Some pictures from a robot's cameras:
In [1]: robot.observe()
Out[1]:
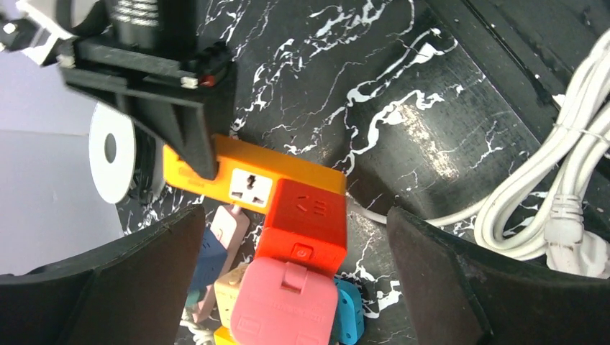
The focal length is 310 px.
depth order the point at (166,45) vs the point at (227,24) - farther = The point at (227,24).
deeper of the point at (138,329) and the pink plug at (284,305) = The pink plug at (284,305).
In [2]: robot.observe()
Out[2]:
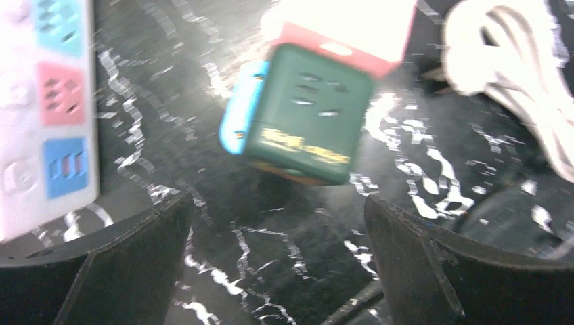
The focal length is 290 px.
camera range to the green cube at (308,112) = 13.3 cm.
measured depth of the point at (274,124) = 13.0 cm.
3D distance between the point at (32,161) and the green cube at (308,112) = 14.6 cm.
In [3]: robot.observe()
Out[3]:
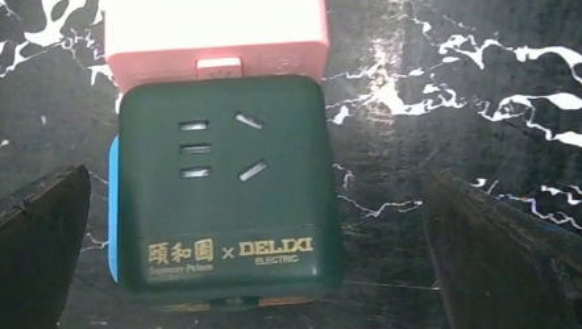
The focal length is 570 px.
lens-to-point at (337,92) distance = 22.6 cm.
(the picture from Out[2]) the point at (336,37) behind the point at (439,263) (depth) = 5.0 cm.
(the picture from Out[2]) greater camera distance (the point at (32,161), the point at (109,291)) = The point at (32,161).
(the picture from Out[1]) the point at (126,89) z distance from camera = 20.5 cm.
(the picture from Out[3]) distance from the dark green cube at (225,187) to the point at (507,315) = 7.0 cm.
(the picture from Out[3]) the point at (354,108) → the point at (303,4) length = 8.5 cm.
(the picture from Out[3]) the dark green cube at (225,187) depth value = 14.2 cm.
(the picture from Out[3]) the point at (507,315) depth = 10.3 cm.
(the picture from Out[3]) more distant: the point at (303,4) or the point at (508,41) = The point at (508,41).
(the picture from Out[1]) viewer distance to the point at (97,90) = 21.5 cm.
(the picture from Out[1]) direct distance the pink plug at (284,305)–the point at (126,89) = 17.2 cm.
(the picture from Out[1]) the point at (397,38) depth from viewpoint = 29.5 cm.
